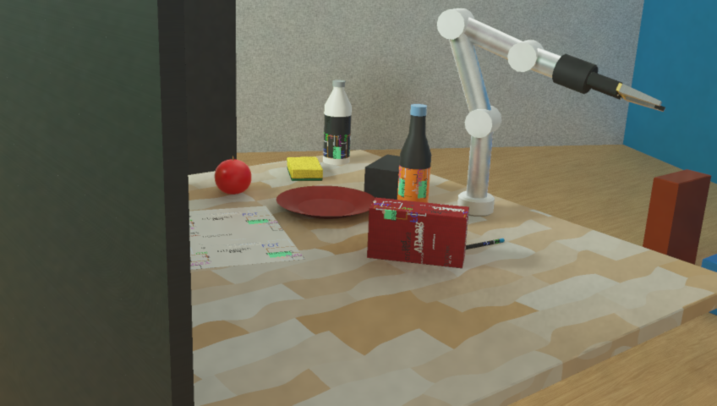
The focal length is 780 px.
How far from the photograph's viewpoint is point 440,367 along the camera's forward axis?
0.993m

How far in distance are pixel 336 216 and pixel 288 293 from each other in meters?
0.326

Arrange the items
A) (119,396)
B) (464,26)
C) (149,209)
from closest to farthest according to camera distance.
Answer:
(149,209) < (119,396) < (464,26)

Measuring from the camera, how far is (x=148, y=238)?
0.625 m

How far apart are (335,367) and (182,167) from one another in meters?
0.469

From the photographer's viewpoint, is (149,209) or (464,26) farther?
(464,26)

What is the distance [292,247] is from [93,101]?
0.727 meters

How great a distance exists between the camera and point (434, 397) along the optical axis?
3.031 ft

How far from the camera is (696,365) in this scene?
8.692 feet

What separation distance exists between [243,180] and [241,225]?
0.179m

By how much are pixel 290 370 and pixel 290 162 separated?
2.934 ft

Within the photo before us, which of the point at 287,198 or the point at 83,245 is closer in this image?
the point at 83,245

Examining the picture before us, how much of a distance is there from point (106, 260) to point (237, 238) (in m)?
0.691

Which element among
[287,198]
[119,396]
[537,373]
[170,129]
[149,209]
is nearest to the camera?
[170,129]

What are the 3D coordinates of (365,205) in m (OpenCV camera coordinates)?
(0.015, 0.006, 1.577)

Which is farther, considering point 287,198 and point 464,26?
point 287,198

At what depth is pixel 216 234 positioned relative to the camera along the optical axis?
1.418 metres

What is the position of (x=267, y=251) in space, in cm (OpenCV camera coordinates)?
(-15.7, 8.4, 134.9)

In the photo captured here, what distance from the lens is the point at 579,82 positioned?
4.724ft

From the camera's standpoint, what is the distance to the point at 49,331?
908mm

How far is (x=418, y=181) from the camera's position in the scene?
4.837 ft

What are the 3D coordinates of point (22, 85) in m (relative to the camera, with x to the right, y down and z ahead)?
(-0.360, -0.126, 0.836)

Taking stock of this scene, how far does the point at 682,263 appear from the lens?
137.7 centimetres
